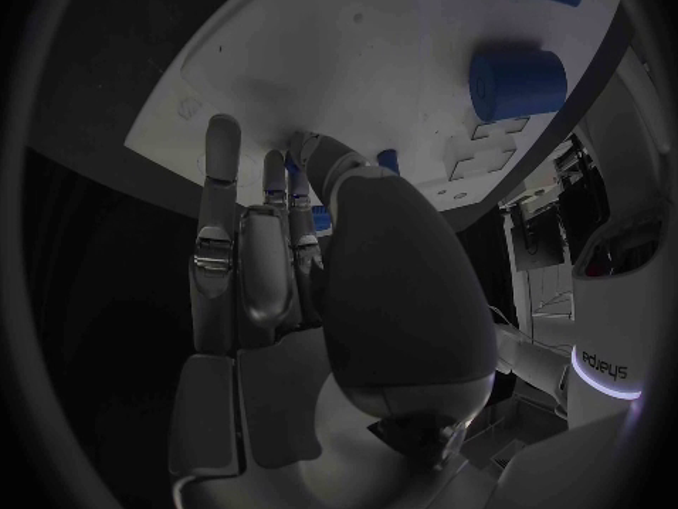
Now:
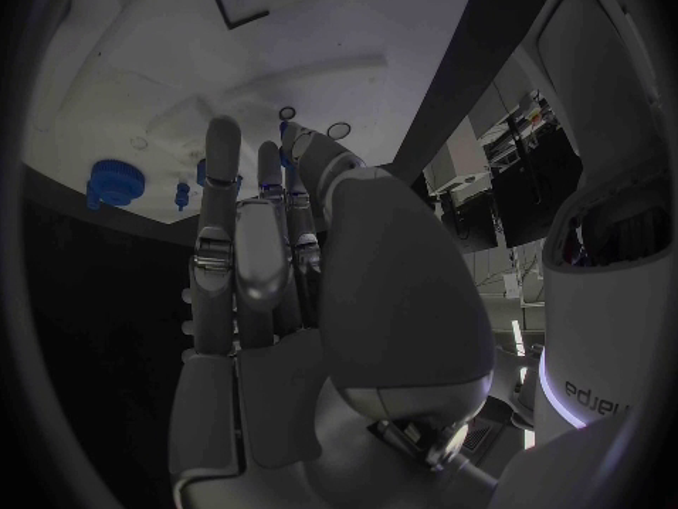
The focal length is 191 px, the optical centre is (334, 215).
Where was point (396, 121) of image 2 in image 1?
[488, 185]
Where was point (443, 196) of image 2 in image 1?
[512, 208]
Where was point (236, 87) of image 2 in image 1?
[426, 182]
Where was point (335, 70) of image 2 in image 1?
[470, 177]
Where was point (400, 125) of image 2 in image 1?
[490, 186]
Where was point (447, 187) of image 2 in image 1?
[517, 200]
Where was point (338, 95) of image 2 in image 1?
[466, 184]
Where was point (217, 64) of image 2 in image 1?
[424, 175]
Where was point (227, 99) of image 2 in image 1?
[419, 186]
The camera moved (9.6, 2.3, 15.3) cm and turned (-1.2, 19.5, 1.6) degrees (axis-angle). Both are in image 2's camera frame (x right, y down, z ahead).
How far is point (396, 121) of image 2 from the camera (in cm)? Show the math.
Match in image 1: (488, 185)
Lens distortion: too large to triangulate
Estimated depth ≈ 17.9 cm
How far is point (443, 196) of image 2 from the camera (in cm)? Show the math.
Match in image 1: (512, 208)
Lens distortion: too large to triangulate
Estimated depth ≈ 158.6 cm
